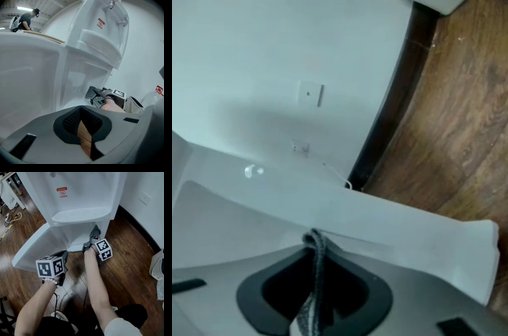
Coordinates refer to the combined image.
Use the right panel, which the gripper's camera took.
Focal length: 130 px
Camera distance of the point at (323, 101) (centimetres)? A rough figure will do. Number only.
49

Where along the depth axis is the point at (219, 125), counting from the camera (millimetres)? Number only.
520

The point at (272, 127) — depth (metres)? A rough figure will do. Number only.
0.54

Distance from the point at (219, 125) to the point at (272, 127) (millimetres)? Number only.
360

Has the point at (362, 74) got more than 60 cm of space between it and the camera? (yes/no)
No

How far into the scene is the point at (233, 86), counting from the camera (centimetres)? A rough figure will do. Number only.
42

